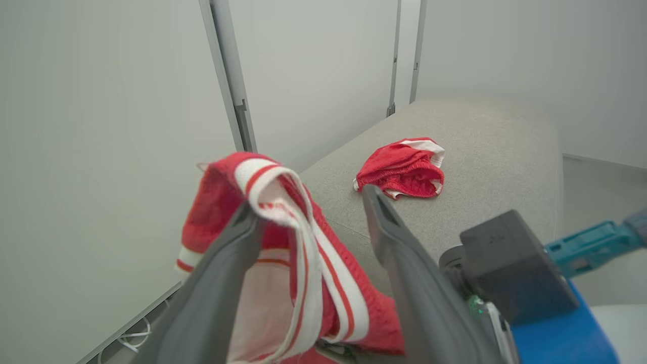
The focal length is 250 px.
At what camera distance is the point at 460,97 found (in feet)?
3.54

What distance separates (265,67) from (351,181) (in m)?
0.44

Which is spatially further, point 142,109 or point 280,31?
point 280,31

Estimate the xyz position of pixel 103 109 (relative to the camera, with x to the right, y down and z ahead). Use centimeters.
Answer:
(-41.9, -12.3, 45.1)

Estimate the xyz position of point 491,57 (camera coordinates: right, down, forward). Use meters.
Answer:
(0.745, -0.520, 1.073)

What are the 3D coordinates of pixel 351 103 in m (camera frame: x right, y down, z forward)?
(0.130, -0.329, 1.149)

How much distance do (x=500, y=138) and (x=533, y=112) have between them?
37.2 cm

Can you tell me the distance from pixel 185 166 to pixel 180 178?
1.23 inches

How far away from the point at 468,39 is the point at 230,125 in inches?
43.80

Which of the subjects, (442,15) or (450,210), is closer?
(450,210)

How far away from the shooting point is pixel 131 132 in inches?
19.61

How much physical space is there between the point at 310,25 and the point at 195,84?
1.447 feet

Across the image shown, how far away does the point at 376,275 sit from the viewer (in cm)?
41.8

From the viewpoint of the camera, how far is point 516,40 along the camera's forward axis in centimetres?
99.1

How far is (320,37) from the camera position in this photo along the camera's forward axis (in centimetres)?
85.8

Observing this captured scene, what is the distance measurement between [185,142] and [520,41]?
1304 mm

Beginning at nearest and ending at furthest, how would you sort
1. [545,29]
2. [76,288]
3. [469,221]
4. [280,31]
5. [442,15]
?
[469,221] → [76,288] → [280,31] → [545,29] → [442,15]

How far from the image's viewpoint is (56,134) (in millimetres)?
405

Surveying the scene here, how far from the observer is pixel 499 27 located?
1008 mm

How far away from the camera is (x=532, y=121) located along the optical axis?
2.627 ft

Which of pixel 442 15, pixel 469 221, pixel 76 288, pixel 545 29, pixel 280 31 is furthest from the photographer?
pixel 442 15

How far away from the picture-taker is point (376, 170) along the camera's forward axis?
465 millimetres
